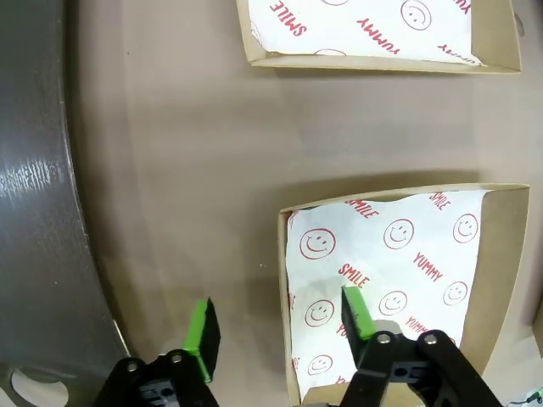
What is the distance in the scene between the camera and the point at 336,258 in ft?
0.501

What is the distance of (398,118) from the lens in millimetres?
140

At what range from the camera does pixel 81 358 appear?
180 millimetres

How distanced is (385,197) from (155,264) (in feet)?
0.413

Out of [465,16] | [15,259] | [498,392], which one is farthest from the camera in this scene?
[498,392]

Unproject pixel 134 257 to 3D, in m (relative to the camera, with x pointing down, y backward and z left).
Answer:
(0.028, -0.160, 0.077)

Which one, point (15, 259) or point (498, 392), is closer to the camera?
point (15, 259)

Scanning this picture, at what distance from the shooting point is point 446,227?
0.156 m

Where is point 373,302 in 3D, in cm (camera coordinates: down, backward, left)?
(5.5, -16.7, -6.0)

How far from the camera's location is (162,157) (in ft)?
0.476

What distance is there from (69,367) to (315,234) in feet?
0.720

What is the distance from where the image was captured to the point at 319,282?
0.156 metres

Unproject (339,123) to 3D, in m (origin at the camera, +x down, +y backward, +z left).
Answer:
(-0.040, -0.141, -0.033)

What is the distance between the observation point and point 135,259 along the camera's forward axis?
0.160 m

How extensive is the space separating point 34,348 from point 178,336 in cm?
14.5

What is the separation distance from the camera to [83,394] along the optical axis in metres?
0.184

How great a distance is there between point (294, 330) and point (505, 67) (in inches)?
7.16

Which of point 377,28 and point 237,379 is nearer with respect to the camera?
point 377,28

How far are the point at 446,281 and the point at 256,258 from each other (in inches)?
4.65

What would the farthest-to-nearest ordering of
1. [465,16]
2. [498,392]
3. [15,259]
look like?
[498,392] → [15,259] → [465,16]

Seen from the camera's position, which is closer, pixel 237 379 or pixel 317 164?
pixel 317 164

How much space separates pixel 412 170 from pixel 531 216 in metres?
0.107

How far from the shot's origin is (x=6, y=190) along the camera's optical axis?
0.145 m
